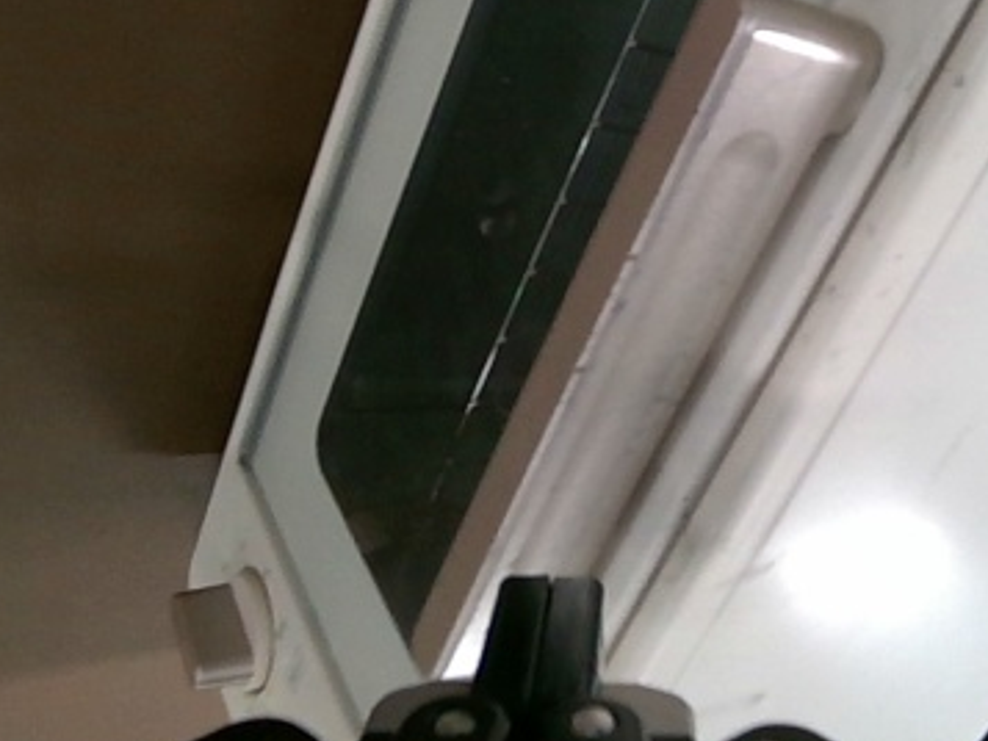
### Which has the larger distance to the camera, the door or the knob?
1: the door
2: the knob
2

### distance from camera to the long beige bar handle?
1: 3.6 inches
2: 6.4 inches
2

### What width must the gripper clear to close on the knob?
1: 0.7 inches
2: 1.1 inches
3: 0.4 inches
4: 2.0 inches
2

